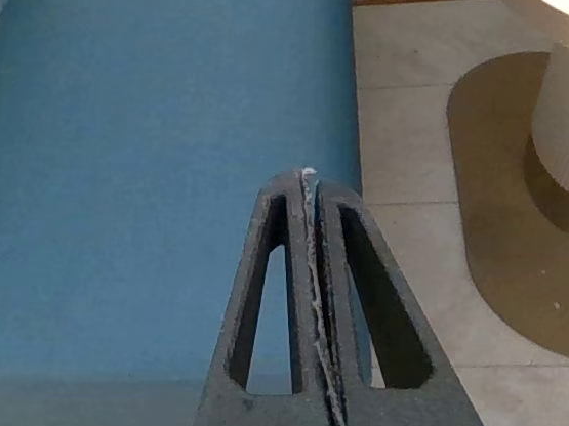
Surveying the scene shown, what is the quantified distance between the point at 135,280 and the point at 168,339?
0.238ft

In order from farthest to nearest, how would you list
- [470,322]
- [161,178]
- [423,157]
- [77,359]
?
[423,157]
[470,322]
[161,178]
[77,359]

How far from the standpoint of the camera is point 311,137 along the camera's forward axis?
716 mm

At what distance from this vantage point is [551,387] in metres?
1.01

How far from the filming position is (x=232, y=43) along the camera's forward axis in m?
0.83

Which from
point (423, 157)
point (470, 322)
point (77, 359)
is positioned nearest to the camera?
point (77, 359)

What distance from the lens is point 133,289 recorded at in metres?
0.61

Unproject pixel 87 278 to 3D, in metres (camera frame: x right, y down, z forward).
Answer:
(-0.187, 0.062, 0.620)

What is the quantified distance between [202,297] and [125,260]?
0.293 feet

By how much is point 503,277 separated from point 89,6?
778mm

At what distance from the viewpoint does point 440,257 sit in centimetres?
117.2

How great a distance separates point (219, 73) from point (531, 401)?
65.6 centimetres

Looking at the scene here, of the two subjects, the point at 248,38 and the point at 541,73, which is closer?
the point at 248,38

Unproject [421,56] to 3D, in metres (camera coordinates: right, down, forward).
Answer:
(0.301, -0.346, 1.514)

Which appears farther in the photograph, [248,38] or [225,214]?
[248,38]

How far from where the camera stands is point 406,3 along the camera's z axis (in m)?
1.64

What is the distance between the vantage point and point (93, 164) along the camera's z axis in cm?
71.8

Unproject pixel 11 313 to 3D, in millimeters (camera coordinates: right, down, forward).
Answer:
(-253, 93, 601)

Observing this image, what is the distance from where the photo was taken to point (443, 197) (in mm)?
1254

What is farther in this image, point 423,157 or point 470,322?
point 423,157

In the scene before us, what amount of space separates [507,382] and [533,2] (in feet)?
2.47

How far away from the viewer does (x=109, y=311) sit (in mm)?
595

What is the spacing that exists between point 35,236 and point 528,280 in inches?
31.74
